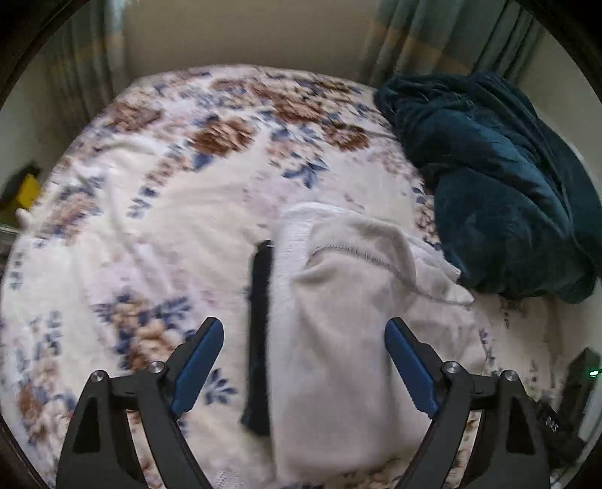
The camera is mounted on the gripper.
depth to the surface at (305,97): 696 mm
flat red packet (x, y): not visible
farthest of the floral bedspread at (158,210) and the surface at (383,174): the surface at (383,174)
